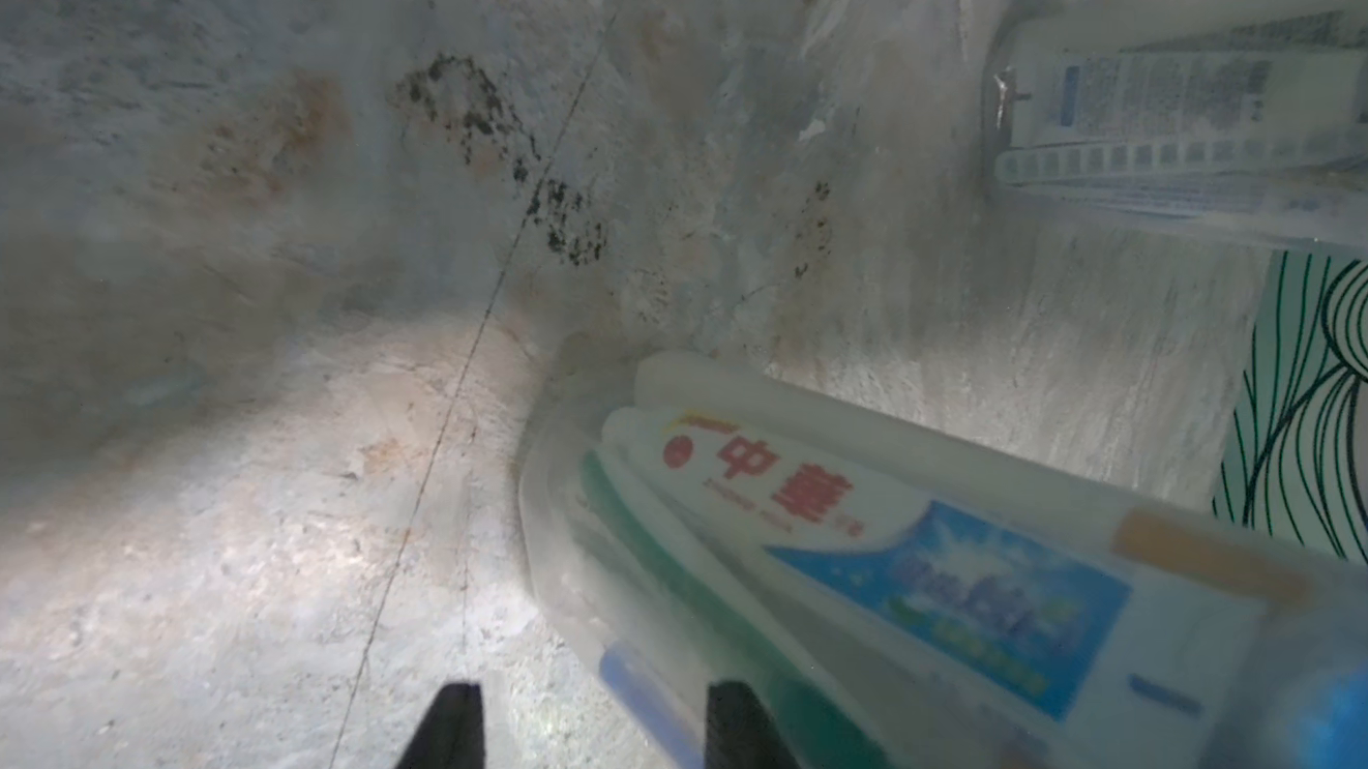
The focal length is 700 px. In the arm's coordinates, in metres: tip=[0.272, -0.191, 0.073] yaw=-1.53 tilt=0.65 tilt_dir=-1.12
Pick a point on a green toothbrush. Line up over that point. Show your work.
Green toothbrush: pixel (632, 530)
Going straight down, the gripper lands at: (411, 504)
Error right in the image ~ 0.029 m
Error up in the image ~ 0.004 m
Image right, in the arm's axes = (cos(yaw), sin(yaw)) = (cos(-1.53), sin(-1.53)) = (0.041, -0.999)
Image up, in the arm's axes = (-sin(yaw), cos(yaw)) = (0.999, 0.041)
Move = error right * image right + error up * image up = 0.029 * (0.041, -0.999) + 0.004 * (0.999, 0.041) = (0.005, -0.029) m
New position = tip + move = (0.272, -0.191) + (0.005, -0.029) = (0.277, -0.220) m
Length of the move = sqrt(0.005**2 + (-0.029)**2) = 0.029 m
Lined up already (within 0.02 m)? 0.029 >= 0.02, so no
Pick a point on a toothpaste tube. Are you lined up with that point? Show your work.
Toothpaste tube: pixel (901, 571)
Going straight down, the gripper lands at: (411, 504)
Error right in the image ~ 0.043 m
Error up in the image ~ 0.013 m (as if seen from straight overhead; perspective puts the point's pixel below the landing spot)
Image right, in the arm's axes = (cos(yaw), sin(yaw)) = (cos(-1.53), sin(-1.53)) = (0.041, -0.999)
Image up, in the arm's axes = (-sin(yaw), cos(yaw)) = (0.999, 0.041)
Move = error right * image right + error up * image up = 0.043 * (0.041, -0.999) + 0.013 * (0.999, 0.041) = (0.015, -0.042) m
New position = tip + move = (0.272, -0.191) + (0.015, -0.042) = (0.287, -0.233) m
Length of the move = sqrt(0.015**2 + (-0.042)**2) = 0.045 m
Lined up (within 0.02 m)? 0.045 >= 0.02, so no
